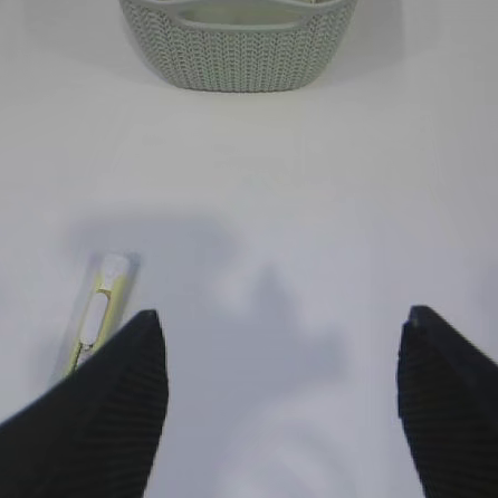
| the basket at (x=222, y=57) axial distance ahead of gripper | 9.7 in. |
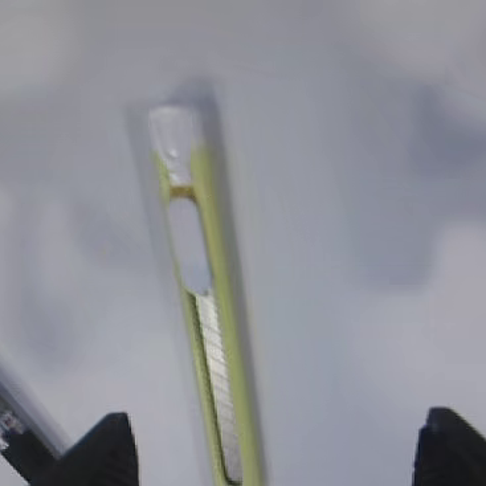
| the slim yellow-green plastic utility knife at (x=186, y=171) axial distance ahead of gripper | 3.1 in. |
